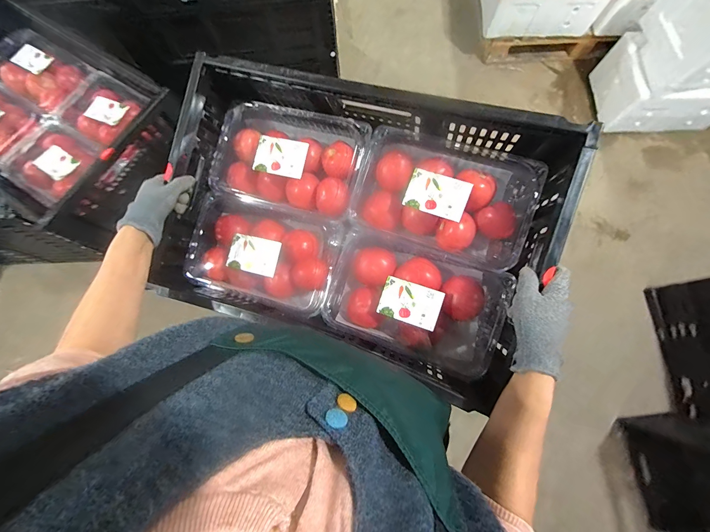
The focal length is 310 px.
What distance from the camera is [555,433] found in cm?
145.6

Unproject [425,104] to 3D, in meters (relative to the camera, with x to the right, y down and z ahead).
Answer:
(0.100, -0.229, 0.437)

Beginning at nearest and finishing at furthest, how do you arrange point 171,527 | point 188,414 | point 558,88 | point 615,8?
point 171,527, point 188,414, point 615,8, point 558,88

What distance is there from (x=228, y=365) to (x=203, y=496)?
0.280 feet

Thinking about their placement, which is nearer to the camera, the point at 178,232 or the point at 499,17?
the point at 178,232

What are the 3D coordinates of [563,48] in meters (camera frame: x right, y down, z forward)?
(1.141, -1.191, 1.695)

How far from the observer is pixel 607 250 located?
150.6cm

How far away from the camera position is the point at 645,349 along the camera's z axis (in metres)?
1.35

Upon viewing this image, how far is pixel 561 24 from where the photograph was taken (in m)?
1.53

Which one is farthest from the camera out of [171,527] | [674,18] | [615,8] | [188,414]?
[615,8]

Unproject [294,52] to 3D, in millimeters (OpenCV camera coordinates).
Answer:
(-202, -718, 1041)

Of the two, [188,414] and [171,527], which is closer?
[171,527]

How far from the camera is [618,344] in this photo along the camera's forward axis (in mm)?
1423

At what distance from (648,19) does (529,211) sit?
1721 mm

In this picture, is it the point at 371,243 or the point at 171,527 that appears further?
the point at 371,243

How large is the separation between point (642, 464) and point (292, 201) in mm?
1629

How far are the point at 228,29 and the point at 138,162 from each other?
1.721 ft

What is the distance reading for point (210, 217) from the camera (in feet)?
1.92

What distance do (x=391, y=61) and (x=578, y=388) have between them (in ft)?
6.75

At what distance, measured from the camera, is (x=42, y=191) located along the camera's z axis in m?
0.74

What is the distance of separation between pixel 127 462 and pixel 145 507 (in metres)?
0.03

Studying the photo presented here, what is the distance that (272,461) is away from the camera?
0.18 m

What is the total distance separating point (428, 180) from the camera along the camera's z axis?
477 mm
